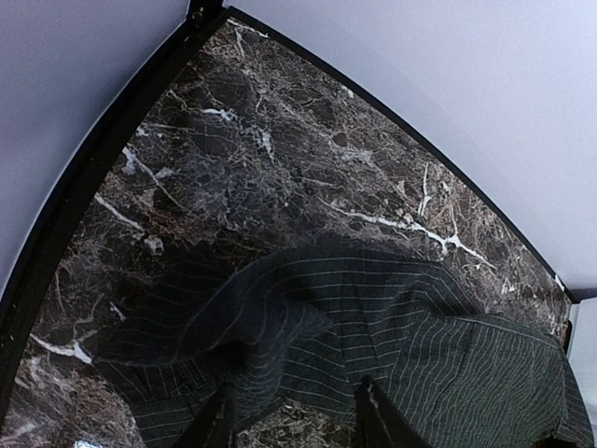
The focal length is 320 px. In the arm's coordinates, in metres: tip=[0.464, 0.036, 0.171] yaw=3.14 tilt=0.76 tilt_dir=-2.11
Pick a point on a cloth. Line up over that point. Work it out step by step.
Cloth: at (312, 319)
Where the gripper would land: (209, 337)
Gap right in the image ≈ 0.078 m
Gap up in the image ≈ 0.013 m
Image right, in the arm's axes = (cos(yaw), sin(yaw)) = (cos(3.14), sin(3.14)) = (-1.000, 0.002)
Image up, in the arm's axes = (-sin(yaw), cos(yaw)) = (-0.002, -1.000)
Move = gap right × image right + gap up × image up = 0.078 × (-1.000, 0.002) + 0.013 × (-0.002, -1.000) = (-0.078, -0.013) m
Target = tip + move = (0.464, 0.036) + (-0.078, -0.013) = (0.386, 0.023) m
Distance to move = √((-0.078)² + (-0.013)²) = 0.079 m
Lined up already (within 0.02 m)? 0.079 ≥ 0.02, so no
